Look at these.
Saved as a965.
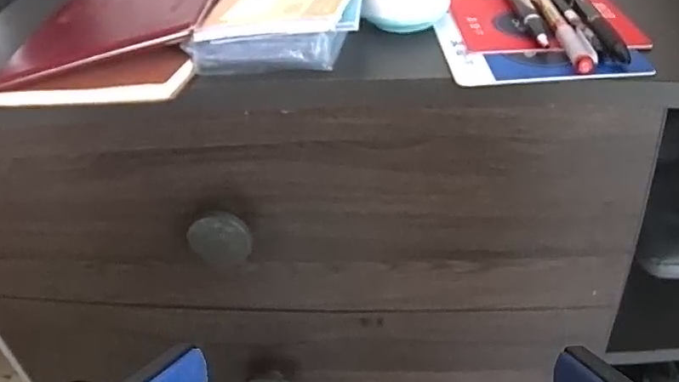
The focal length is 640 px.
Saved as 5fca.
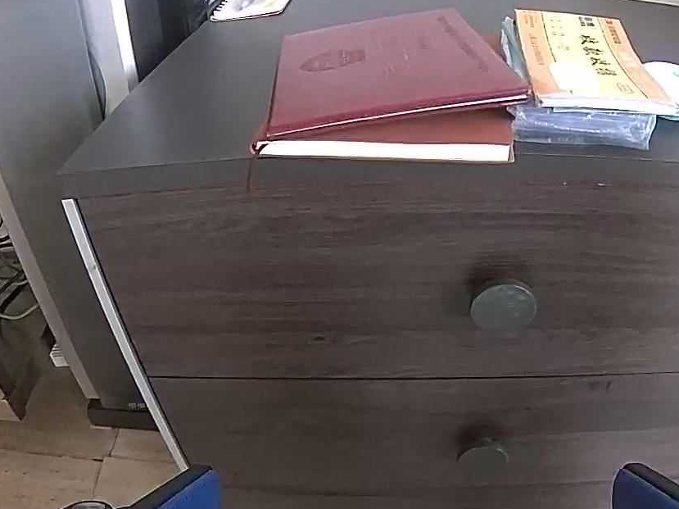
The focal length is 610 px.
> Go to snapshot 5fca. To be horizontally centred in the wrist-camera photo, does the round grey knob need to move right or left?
left
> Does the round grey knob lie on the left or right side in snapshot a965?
left
